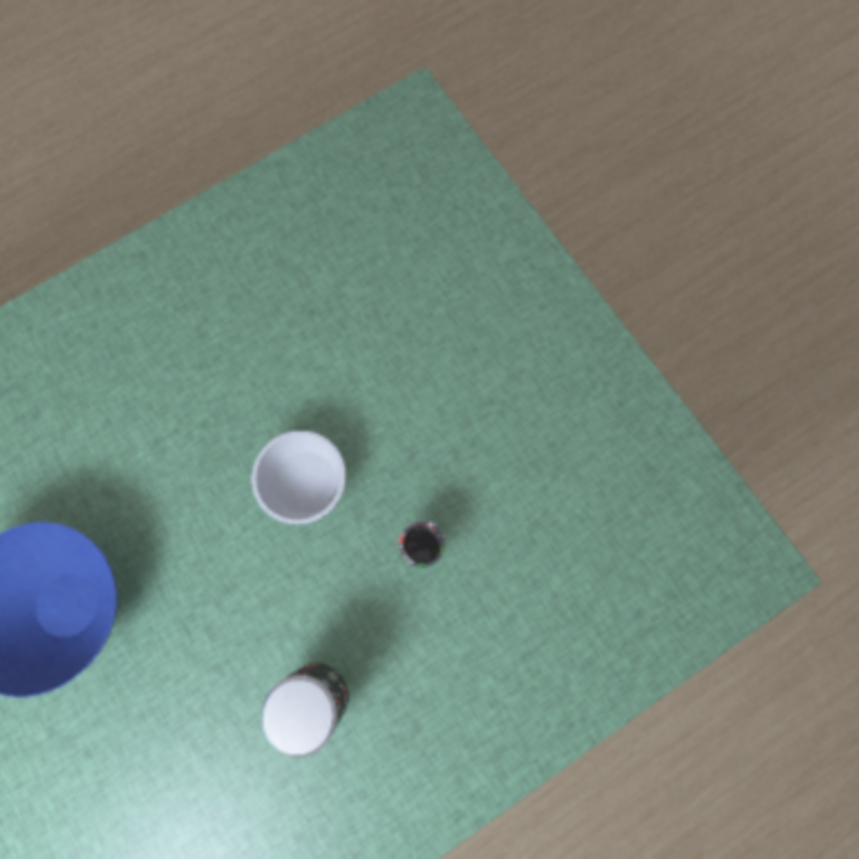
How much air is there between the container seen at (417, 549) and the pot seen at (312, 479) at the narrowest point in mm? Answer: 82 millimetres
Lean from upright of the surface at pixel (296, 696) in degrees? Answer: 90 deg
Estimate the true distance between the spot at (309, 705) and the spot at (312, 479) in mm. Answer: 260 millimetres
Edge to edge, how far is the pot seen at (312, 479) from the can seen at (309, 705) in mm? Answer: 154 millimetres
